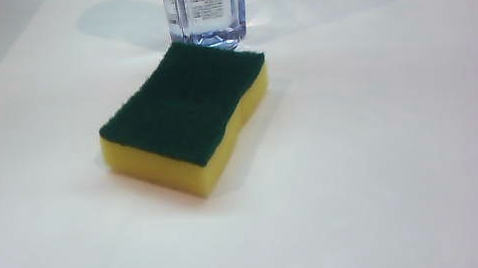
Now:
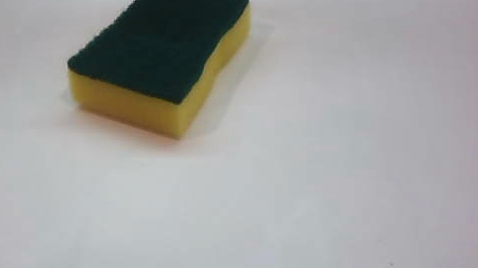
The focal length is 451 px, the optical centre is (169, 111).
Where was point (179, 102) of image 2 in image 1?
[204, 165]
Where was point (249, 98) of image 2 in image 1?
[272, 154]
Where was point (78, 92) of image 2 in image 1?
[109, 157]
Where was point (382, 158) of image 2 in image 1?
[404, 210]
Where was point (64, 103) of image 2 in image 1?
[97, 168]
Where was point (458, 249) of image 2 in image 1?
out of view
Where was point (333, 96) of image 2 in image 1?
[353, 149]
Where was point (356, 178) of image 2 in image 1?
[380, 231]
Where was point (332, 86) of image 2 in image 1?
[351, 138]
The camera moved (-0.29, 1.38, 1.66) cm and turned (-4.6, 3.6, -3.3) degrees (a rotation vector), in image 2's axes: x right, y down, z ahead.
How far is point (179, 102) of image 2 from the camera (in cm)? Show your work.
In image 1: (204, 165)
Lens distortion: small
With the camera's turn undone = (204, 165) rotated by (4.6, -3.6, 3.3) degrees = (173, 130)
Disparity in y = 130 - 102 = 28 px
Pixels from centre = 130 - 111 = 19 px
Depth = (focal length · move down - pixels from centre · move ahead) / disparity = (451 · 1.38 - 19 · 1.66) / 28 = (622.38 - 31.54) / 28 = 590.84 / 28 = 21.1 cm
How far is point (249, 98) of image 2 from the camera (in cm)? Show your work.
In image 1: (272, 154)
Lens distortion: small
With the camera's turn undone = (272, 154) rotated by (4.6, -3.6, 3.3) degrees = (241, 122)
Disparity in y = 122 - 98 = 24 px
Pixels from centre = 122 - 111 = 11 px
Depth = (focal length · move down - pixels from centre · move ahead) / disparity = (451 · 1.38 - 11 · 1.66) / 24 = (622.38 - 18.26) / 24 = 604.12 / 24 = 25.2 cm
